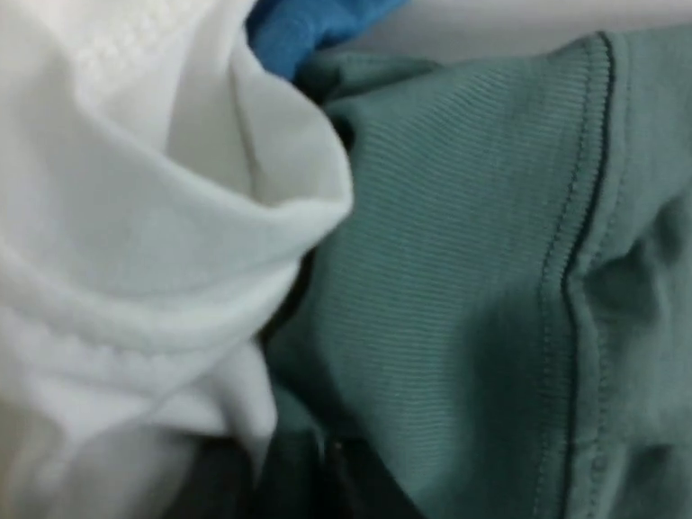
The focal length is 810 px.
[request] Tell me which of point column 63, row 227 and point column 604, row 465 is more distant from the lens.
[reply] I'd go with point column 604, row 465.
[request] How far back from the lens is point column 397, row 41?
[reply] 0.131 metres, roughly.
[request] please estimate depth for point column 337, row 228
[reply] It's 0.108 metres away.
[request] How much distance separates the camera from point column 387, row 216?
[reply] Roughly 0.112 metres from the viewpoint.
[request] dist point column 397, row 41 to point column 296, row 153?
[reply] 0.039 metres or so.
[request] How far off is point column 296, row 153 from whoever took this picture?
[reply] Depth: 0.101 metres.
